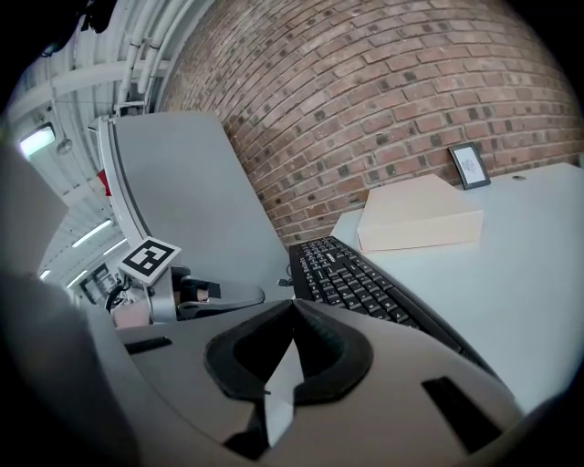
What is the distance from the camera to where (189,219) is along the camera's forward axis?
41.4 cm

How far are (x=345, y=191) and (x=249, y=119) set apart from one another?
59.1 centimetres

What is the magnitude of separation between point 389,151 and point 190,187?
2.397 ft

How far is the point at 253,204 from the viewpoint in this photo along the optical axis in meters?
0.66

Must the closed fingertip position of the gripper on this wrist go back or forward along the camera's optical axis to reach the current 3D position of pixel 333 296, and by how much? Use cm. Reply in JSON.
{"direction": "forward", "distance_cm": 7.4}

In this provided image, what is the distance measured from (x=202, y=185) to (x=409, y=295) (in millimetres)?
659

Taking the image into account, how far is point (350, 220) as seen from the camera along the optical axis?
1.590ft

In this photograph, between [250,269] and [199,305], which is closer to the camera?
[199,305]

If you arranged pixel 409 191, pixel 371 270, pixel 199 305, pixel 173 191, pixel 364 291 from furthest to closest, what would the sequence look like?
pixel 173 191 → pixel 409 191 → pixel 371 270 → pixel 364 291 → pixel 199 305

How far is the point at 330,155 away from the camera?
1.628 ft

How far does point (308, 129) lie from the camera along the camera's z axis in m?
0.48

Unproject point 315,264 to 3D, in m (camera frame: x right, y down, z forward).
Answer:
(0.044, 0.065, 0.268)

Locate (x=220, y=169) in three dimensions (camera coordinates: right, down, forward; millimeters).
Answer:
(-323, -278, 540)

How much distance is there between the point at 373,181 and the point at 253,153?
59.4 centimetres

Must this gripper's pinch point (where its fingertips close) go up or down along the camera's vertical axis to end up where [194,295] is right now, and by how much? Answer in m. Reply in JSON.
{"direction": "down", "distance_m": 0.022}

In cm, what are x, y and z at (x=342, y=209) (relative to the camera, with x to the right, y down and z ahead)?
(21.9, -9.9, 58.5)

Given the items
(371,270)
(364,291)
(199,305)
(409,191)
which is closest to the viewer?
(199,305)

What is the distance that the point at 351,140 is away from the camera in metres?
0.43

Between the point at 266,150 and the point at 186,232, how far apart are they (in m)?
0.51

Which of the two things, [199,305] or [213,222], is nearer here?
[199,305]

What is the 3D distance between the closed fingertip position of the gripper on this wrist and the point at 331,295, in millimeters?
105

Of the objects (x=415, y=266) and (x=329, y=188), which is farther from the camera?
(x=329, y=188)

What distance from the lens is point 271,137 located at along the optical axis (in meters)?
0.56

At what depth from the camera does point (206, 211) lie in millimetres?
471

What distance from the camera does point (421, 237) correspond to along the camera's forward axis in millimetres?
201

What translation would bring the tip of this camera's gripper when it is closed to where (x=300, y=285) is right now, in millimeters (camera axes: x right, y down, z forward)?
(20, 40, 118)

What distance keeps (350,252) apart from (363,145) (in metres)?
0.41
